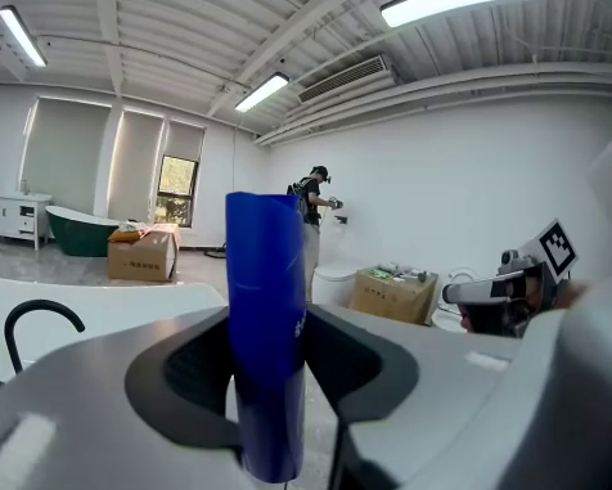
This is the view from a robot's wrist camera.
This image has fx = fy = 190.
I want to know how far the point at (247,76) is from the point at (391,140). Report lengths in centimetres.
214.1 centimetres or so.
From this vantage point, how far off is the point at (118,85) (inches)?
60.1 inches from the camera.
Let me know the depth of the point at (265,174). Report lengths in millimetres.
It's roughly 4406 millimetres from the lens.
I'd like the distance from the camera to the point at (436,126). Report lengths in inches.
Its depth is about 78.1 inches.
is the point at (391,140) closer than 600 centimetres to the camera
Yes.
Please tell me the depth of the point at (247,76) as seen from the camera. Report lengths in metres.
Approximately 1.815 metres.
